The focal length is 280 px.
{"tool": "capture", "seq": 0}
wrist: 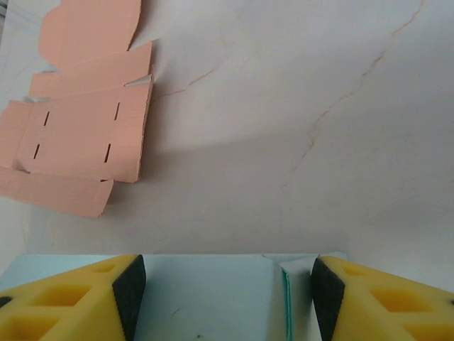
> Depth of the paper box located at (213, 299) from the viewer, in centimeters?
The distance from the camera to the paper box located at (213, 299) comes out to 8.4 cm.
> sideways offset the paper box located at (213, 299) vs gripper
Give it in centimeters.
The lateral offset of the paper box located at (213, 299) from the gripper fingertips is 0.5 cm left.
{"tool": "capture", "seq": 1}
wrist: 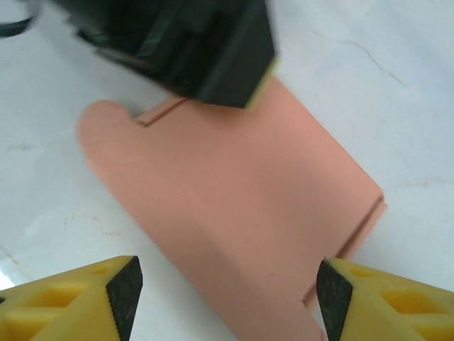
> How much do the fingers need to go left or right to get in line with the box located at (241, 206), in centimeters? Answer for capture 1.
Compared with the fingertips, the box located at (241, 206) sits off to the side by 0.7 cm right.
